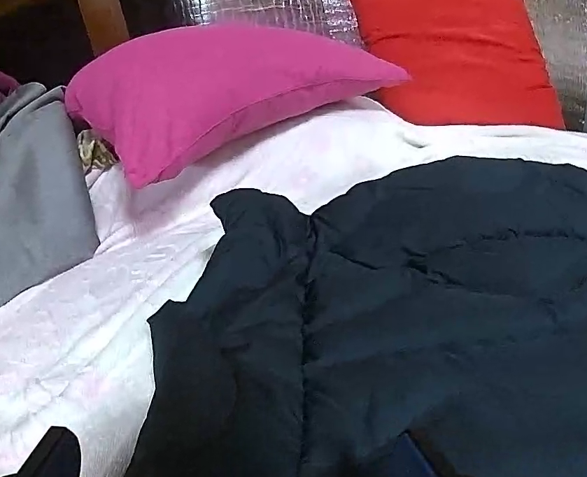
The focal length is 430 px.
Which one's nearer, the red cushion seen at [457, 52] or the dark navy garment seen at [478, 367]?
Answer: the dark navy garment
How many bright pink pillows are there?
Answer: There is one bright pink pillow.
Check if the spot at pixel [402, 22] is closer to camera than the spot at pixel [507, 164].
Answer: no
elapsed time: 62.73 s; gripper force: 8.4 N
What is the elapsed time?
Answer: 62.73 s
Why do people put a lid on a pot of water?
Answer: A lid traps heat so the water boils faster.
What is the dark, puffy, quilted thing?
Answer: A padded jacket
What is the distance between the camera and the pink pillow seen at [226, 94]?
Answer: 0.438 m
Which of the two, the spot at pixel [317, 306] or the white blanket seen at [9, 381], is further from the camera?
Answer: the white blanket seen at [9, 381]
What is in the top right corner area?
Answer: It is a red cushion.
